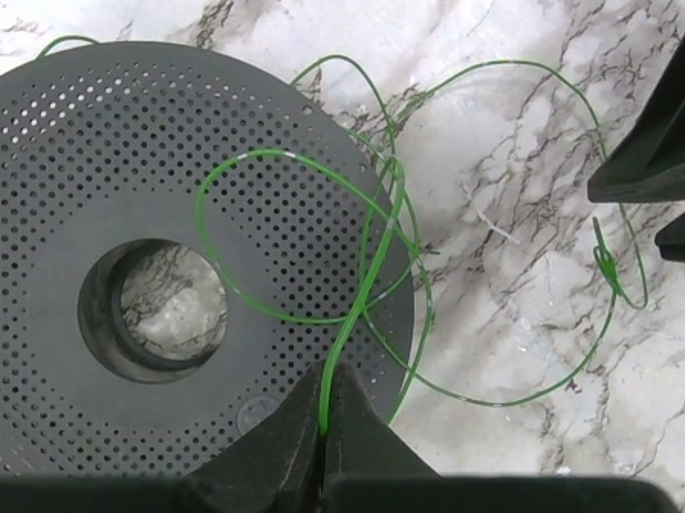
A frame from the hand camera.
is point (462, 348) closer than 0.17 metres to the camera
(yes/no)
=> No.
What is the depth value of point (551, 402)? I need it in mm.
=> Approx. 310 millimetres.
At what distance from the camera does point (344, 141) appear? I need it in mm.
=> Approx. 234 millimetres.
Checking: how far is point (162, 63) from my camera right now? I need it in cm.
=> Approx. 22.8 centimetres.
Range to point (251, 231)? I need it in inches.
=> Approx. 9.1 inches.
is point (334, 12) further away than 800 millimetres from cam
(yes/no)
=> No.
